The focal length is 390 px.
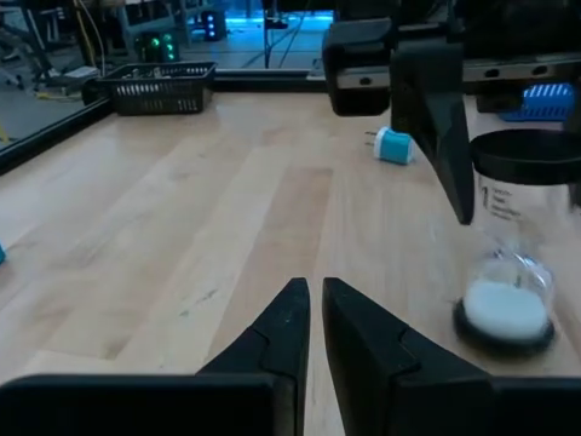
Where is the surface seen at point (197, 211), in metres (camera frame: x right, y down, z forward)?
(-0.079, -0.006, 0.330)

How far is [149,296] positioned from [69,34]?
4.671m

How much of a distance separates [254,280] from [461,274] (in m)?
0.133

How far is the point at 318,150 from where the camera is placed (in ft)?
1.423

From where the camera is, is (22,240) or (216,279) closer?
(216,279)

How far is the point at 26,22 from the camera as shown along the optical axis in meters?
3.571

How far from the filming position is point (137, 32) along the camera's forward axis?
4.233 metres

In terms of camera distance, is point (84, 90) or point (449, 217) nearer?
point (449, 217)

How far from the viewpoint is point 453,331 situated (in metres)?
0.215

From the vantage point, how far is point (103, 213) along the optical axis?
13.00 inches

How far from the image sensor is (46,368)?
0.643 ft

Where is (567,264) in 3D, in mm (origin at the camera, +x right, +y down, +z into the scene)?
(180, 30, 260)

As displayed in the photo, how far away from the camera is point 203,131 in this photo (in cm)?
50.0

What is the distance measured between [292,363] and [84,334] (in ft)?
0.651

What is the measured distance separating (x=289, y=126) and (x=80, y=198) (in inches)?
10.31

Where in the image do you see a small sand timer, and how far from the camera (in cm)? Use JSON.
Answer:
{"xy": [515, 236], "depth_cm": 16.8}

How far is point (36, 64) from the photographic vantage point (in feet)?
12.172

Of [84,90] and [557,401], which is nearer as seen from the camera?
[557,401]
